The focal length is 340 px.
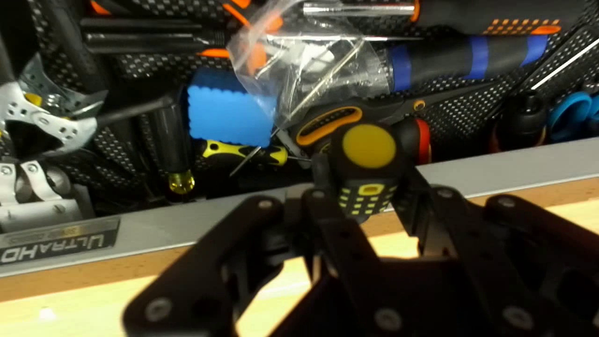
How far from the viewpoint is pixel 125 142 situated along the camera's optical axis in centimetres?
27.8

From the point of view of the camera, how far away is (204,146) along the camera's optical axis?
287 millimetres

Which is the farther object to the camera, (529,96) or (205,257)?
(529,96)

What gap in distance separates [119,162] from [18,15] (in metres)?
0.126

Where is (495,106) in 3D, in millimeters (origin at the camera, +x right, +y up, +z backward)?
(171, 56, -302)

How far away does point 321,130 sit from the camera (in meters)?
0.279

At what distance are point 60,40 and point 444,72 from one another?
261mm

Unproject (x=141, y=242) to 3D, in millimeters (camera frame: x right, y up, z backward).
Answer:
(-117, -53, -252)

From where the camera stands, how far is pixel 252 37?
223 millimetres

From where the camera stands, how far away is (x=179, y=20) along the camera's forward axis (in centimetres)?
21.8

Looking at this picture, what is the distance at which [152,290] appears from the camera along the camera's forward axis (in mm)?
88

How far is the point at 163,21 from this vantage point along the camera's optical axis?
0.705 ft

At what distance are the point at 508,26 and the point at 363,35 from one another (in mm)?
95

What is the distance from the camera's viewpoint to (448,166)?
27.5cm

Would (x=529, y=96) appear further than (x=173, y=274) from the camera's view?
Yes

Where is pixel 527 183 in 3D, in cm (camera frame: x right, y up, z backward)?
(16.9, -1.0, -25.7)

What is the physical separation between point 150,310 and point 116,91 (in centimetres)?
20.4

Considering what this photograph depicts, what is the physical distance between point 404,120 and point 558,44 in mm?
128

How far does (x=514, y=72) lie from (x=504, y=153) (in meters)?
0.066

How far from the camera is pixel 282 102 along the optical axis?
0.250 meters
